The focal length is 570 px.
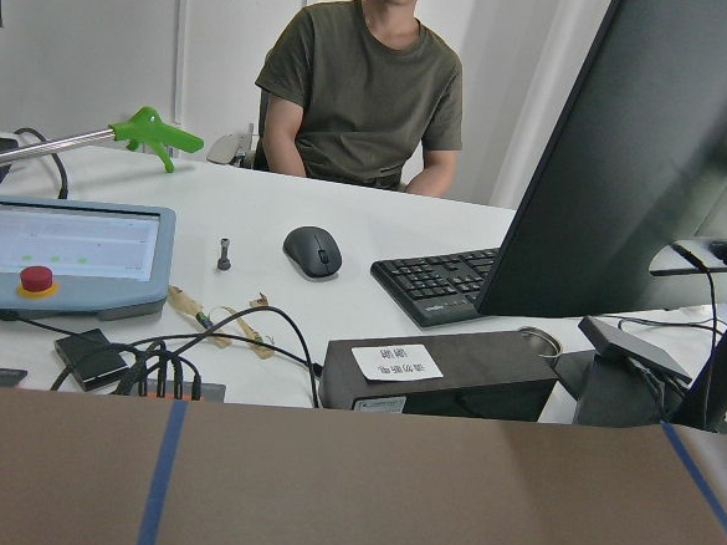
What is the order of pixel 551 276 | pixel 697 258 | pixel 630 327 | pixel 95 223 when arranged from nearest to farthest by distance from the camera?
pixel 551 276, pixel 697 258, pixel 95 223, pixel 630 327

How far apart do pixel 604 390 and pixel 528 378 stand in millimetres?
118

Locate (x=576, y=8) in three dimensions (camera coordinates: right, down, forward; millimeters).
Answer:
(668, -831, 1791)

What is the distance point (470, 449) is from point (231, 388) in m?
0.26

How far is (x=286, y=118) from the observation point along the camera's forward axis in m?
1.36

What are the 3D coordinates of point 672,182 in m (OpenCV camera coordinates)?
(0.270, -0.079, 0.497)

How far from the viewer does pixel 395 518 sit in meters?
0.36

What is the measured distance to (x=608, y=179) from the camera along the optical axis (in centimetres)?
46.9

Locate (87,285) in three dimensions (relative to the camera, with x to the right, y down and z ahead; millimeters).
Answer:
(-293, 14, 616)

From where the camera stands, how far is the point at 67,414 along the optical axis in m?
0.38

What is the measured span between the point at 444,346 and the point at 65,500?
37.1 centimetres

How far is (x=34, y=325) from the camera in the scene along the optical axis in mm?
590

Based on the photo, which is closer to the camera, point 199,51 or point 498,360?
point 498,360

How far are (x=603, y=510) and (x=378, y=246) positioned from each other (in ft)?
1.82

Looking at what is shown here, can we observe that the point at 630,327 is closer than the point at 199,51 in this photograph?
Yes

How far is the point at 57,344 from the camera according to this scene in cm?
56.0

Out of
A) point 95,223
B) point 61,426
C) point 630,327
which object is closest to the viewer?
point 61,426

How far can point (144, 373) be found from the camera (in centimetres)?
47.3

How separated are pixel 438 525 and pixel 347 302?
1.332ft

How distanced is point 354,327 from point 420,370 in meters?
0.17

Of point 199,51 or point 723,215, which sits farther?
point 199,51

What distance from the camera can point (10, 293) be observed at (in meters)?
0.58

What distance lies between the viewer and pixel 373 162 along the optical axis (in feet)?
4.61
